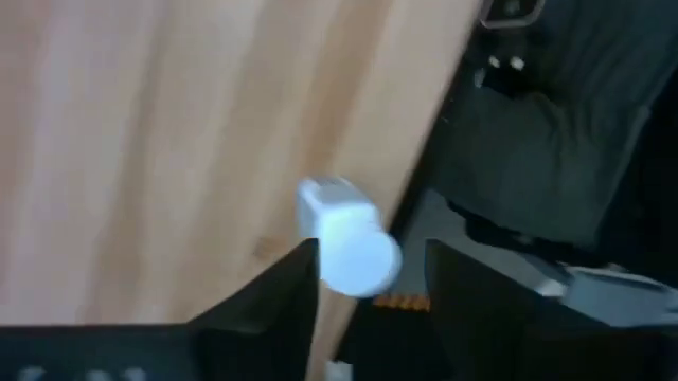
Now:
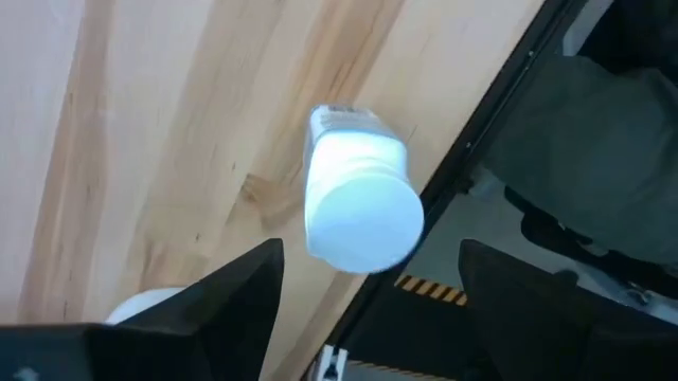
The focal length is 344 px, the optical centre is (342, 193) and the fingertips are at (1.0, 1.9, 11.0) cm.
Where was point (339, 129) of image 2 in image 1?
[331, 202]
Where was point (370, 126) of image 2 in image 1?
[350, 196]
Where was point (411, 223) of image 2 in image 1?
[385, 259]
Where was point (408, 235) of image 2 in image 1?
[384, 266]
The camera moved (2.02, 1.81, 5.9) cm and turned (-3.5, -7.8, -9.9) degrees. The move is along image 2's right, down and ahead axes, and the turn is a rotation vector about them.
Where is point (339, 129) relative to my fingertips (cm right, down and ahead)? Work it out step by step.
Match in image 1: (331, 202)
Lens distortion: small
Corrected for the turn = (331, 202) rotated by (3.5, 7.8, 9.9) degrees = (378, 183)
Parallax in y = 183 − 129 = 54 px
Pixels from centre = 183 − 193 = -10 px
Depth = (focal length × move down − pixels from centre × move ahead) ÷ parallax = (344 × 1.81 − (-10) × 5.9) ÷ 54 = (622.64 − (-59)) ÷ 54 = 681.64 ÷ 54 = 12.6 cm
Right of the camera = (x − centre x) × depth ÷ focal length = (339 − 342) × 12.6 ÷ 344 = -0.1 cm
Down from the camera = (y − centre y) × depth ÷ focal length = (129 − 193) × 12.6 ÷ 344 = -2.3 cm
From the fingertips = (right, down, depth) − fingertips = (-0.1, -2.3, 12.6) − (1.0, 1.9, 11.0) = (-1.1, -4.2, 1.6) cm
Is that point where the fingertips would close? no
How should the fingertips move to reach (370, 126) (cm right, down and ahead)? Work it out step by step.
Match in image 1: (350, 196)
Lens distortion: small
Corrected for the turn = (350, 196) rotated by (3.5, 7.8, 9.9) degrees = (398, 180)
Parallax in y = 180 − 126 = 54 px
Pixels from centre = 180 − 193 = -13 px
Depth = (focal length × move down − pixels from centre × move ahead) ÷ parallax = (344 × 1.81 − (-13) × 5.9) ÷ 54 = (622.64 − (-76.7)) ÷ 54 = 699.34 ÷ 54 = 13.0 cm
Right of the camera = (x − centre x) × depth ÷ focal length = (370 − 342) × 13.0 ÷ 344 = 1.1 cm
Down from the camera = (y − centre y) × depth ÷ focal length = (126 − 193) × 13.0 ÷ 344 = -2.5 cm
From the fingertips = (right, down, depth) − fingertips = (1.1, -2.5, 13.0) − (1.0, 1.9, 11.0) = (0.1, -4.4, 2.0) cm
Is that point where the fingertips would close? no
